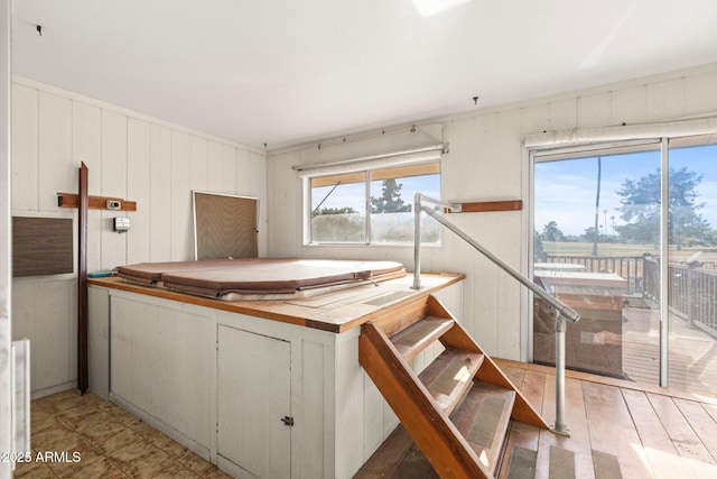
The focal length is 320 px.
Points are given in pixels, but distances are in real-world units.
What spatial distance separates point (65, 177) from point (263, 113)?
5.78 feet

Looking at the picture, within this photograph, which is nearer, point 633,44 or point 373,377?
point 373,377

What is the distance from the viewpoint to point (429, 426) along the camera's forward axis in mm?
1317

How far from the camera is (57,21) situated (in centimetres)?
187

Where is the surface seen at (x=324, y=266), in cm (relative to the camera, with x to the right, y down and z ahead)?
(-33, 26, 310)

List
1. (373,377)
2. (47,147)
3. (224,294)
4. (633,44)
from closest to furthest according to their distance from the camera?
(373,377) < (224,294) < (633,44) < (47,147)

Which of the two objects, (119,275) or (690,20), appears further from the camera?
(119,275)

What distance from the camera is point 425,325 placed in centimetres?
201

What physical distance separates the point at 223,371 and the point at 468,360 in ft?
4.70

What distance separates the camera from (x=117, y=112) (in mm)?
3051

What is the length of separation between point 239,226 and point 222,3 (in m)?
2.88

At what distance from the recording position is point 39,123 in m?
2.59

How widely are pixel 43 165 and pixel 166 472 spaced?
254 cm

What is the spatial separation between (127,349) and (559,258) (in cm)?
356

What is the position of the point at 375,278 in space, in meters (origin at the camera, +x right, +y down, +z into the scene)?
(0.13, 0.30, 2.51)

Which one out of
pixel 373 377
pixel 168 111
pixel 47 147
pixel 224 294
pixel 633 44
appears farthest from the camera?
pixel 168 111

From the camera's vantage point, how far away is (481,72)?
2.46 metres

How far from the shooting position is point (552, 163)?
2949mm

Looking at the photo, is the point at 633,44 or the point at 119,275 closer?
the point at 633,44

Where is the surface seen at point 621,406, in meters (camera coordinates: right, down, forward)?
(1.78, 1.13, 2.20)

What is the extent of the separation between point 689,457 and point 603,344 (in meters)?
1.15

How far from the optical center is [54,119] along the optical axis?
105 inches

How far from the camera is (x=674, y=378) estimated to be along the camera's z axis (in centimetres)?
248
